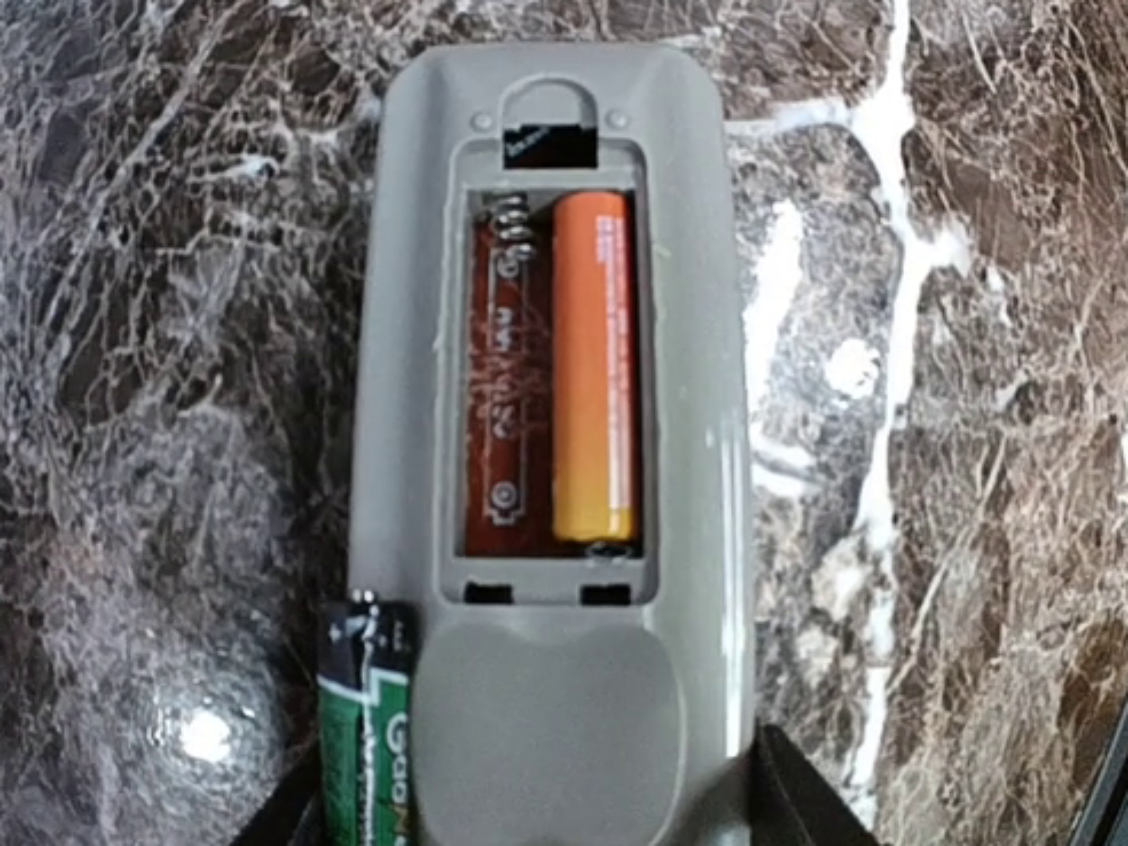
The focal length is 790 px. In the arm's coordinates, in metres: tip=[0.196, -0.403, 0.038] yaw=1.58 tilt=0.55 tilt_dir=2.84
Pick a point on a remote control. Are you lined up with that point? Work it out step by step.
Remote control: pixel (549, 723)
Spot straight below the gripper: (547, 772)
Offset right in the picture ≈ -0.004 m
Offset up in the picture ≈ 0.014 m
Picture right, in the arm's axes = (cos(yaw), sin(yaw)) = (cos(1.58), sin(1.58)) = (-0.009, 1.000)
Picture up, in the arm's axes = (-sin(yaw), cos(yaw)) = (-1.000, -0.009)
Move = offset right × picture right + offset up × picture up = -0.004 × (-0.009, 1.000) + 0.014 × (-1.000, -0.009) = (-0.014, -0.004) m
Target = tip + move = (0.196, -0.403) + (-0.014, -0.004) = (0.182, -0.407) m
Length of the move = √((-0.014)² + (-0.004)²) = 0.015 m
Lined up (within 0.02 m)? 0.015 < 0.02, so yes
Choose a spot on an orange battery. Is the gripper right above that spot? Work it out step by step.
Orange battery: pixel (594, 367)
Spot straight below the gripper: (547, 772)
Offset right in the picture ≈ 0.002 m
Offset up in the picture ≈ 0.051 m
Picture right, in the arm's axes = (cos(yaw), sin(yaw)) = (cos(1.58), sin(1.58)) = (-0.009, 1.000)
Picture up, in the arm's axes = (-sin(yaw), cos(yaw)) = (-1.000, -0.009)
Move = offset right × picture right + offset up × picture up = 0.002 × (-0.009, 1.000) + 0.051 × (-1.000, -0.009) = (-0.051, 0.002) m
Target = tip + move = (0.196, -0.403) + (-0.051, 0.002) = (0.145, -0.401) m
Length of the move = √((-0.051)² + 0.002²) = 0.051 m
Lined up (within 0.02 m)? 0.051 ≥ 0.02, so no
